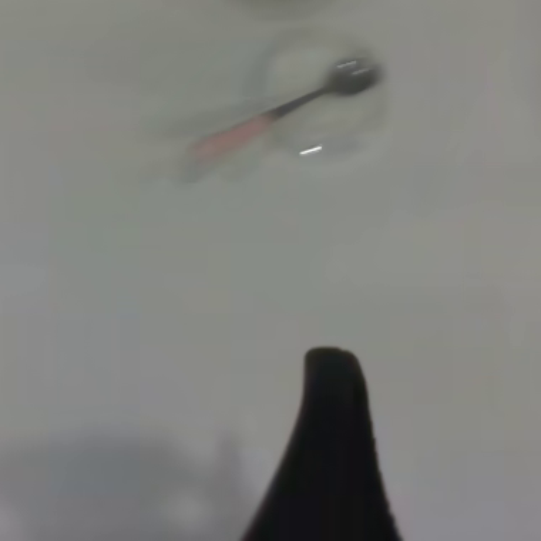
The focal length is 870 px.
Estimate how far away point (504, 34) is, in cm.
57.8
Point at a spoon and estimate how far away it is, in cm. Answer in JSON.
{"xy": [355, 74], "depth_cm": 56.1}
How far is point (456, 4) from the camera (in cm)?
58.2
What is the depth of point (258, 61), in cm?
56.1
